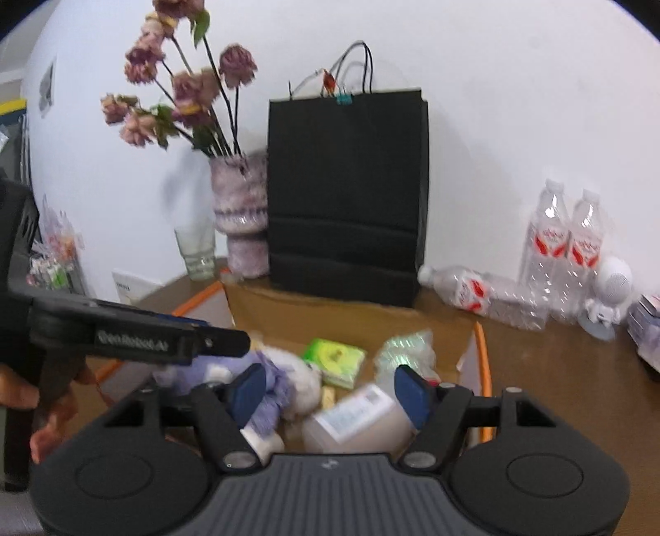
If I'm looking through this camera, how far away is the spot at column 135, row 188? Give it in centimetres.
Approximately 81.1 cm.

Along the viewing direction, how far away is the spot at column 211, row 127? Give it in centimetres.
Approximately 43.0 cm.

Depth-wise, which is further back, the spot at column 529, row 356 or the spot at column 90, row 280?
The spot at column 90, row 280.

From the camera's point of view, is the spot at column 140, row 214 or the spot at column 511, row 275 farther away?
The spot at column 140, row 214.

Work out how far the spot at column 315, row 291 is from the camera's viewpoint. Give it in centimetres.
Approximately 52.2 cm.

